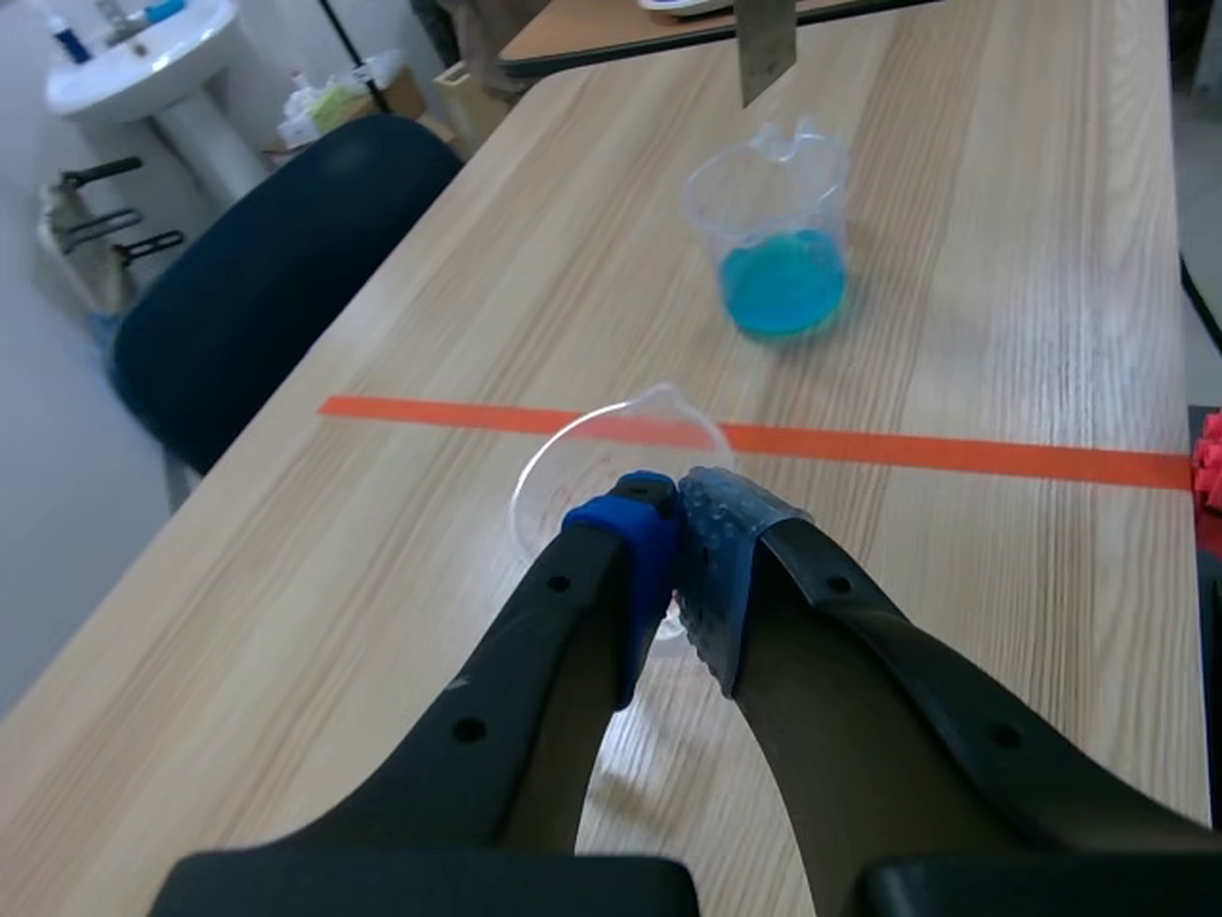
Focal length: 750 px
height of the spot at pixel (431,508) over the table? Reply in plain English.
The spot at pixel (431,508) is 0.0 cm above the table.
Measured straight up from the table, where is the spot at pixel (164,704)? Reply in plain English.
The spot at pixel (164,704) is 0.0 cm above the table.
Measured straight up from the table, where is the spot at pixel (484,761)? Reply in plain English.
Relative to the table, the height of the spot at pixel (484,761) is 24.3 cm.
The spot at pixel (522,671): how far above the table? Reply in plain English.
Measured up from the table, the spot at pixel (522,671) is at 23.7 cm.
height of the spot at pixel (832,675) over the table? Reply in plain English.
Relative to the table, the height of the spot at pixel (832,675) is 21.8 cm.
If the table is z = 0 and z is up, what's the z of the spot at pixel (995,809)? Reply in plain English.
Relative to the table, the height of the spot at pixel (995,809) is 23.3 cm.
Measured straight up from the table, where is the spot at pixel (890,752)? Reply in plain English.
Relative to the table, the height of the spot at pixel (890,752) is 22.1 cm.
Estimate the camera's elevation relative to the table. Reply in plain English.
The camera is 30.2 cm above the table.
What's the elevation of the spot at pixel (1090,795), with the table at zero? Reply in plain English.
The spot at pixel (1090,795) is 23.0 cm above the table.
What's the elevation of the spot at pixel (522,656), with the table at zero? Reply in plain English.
Relative to the table, the height of the spot at pixel (522,656) is 23.6 cm.
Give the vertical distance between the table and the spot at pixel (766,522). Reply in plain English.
Measured up from the table, the spot at pixel (766,522) is at 21.5 cm.
